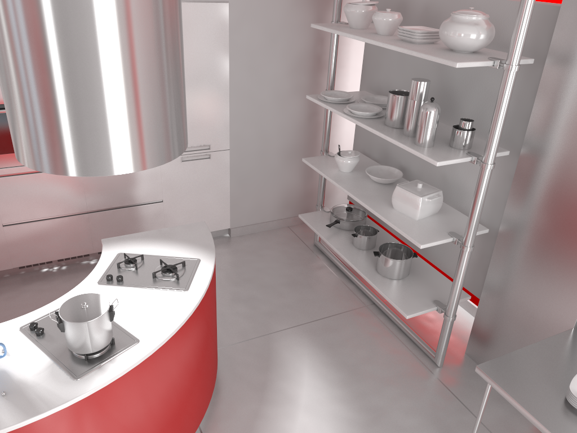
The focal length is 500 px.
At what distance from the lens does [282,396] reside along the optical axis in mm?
3015

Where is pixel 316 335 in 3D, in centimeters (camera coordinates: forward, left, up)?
(352, -20, -84)

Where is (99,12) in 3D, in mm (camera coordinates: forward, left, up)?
(1498, 567, 611)

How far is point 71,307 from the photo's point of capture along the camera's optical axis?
6.47ft

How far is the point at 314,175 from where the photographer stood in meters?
4.82

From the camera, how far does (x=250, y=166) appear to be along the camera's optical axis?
446 centimetres

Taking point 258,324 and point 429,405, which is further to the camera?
point 258,324

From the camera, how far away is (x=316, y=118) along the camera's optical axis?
4.55 meters

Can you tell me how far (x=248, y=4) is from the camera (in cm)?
383

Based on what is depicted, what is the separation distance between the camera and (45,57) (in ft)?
5.02

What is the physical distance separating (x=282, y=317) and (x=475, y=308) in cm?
145

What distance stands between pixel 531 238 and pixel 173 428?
214 centimetres

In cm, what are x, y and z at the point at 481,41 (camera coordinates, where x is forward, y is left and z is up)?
(258, -100, 90)

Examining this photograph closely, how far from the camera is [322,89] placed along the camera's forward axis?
14.6 ft

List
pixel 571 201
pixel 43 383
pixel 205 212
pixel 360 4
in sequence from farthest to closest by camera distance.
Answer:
pixel 205 212, pixel 360 4, pixel 571 201, pixel 43 383

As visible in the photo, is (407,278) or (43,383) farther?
(407,278)

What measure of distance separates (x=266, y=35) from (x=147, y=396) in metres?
2.93

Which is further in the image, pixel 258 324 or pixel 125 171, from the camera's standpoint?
pixel 258 324

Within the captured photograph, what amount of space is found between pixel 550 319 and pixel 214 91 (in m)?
2.87

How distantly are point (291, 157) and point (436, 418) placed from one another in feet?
8.38

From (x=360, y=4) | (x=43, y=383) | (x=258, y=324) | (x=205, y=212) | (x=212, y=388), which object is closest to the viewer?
(x=43, y=383)

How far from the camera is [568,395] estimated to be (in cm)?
217

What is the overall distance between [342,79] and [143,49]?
3.11m
